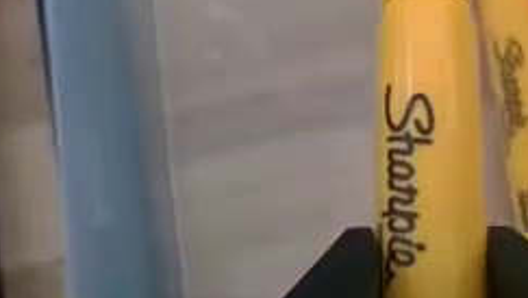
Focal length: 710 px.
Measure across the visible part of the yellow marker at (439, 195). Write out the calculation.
True size ≈ 1.5 cm
Endpoints: (376, 195), (481, 195)
Size in pixels = 481 - 376 = 105 px
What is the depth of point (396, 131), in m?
0.101
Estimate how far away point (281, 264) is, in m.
0.222
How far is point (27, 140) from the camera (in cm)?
23.6
